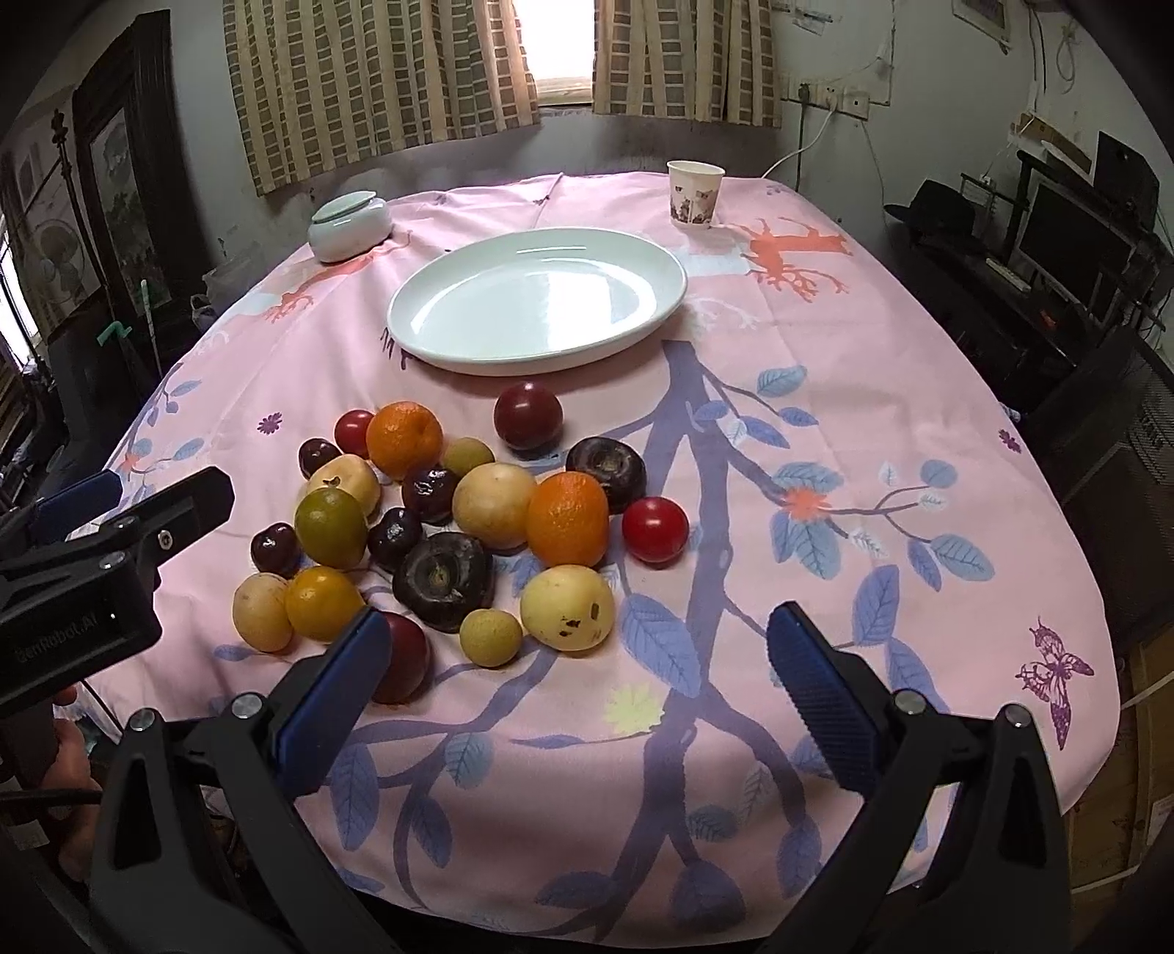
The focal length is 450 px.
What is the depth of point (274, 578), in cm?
18.8
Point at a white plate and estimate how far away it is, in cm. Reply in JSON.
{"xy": [544, 299], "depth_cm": 38.2}
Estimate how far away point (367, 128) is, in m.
0.887
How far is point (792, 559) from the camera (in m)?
0.205
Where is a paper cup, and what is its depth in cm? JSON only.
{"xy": [695, 183], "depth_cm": 44.6}
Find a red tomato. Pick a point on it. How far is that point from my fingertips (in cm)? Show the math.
Where the fingertips would meet: at (584, 604), depth ≈ 12.9 cm
Red tomato: at (654, 525), depth ≈ 20.5 cm
Forward = object depth - fingertip depth = 20.5 - 12.9 = 7.6 cm
Right of the fingertips ≈ 3.2 cm
Down from the fingertips ≈ -1.6 cm
Total distance = √(forward² + right² + down²) = √(7.6² + 3.2² + (-1.6)²) = 8.4 cm
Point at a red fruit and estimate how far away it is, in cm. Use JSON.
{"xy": [409, 667], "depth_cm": 16.5}
